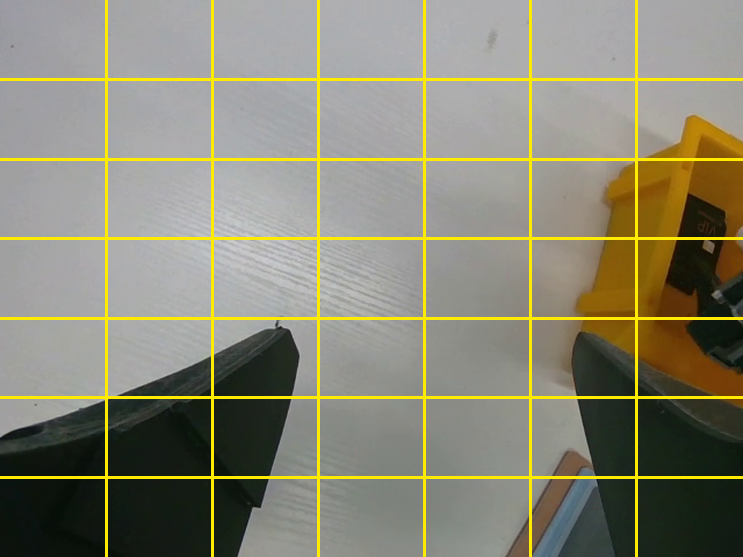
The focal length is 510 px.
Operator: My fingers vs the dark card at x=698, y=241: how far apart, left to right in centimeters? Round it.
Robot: 20 cm right
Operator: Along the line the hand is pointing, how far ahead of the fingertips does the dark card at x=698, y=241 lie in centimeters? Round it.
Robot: Roughly 19 cm
